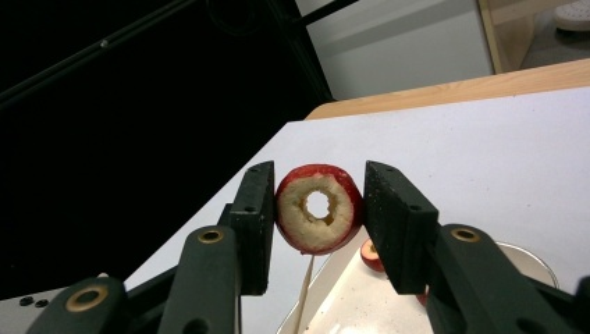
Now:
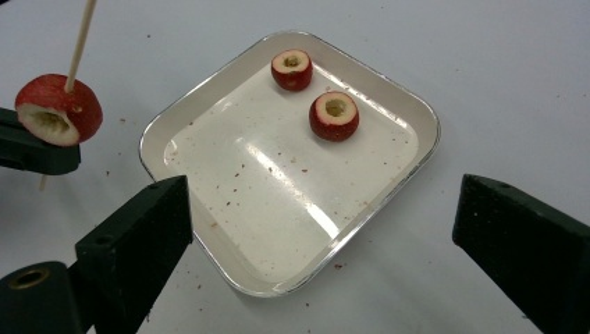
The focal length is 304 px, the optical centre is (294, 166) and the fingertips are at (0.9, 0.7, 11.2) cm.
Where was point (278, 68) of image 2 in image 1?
[368, 256]
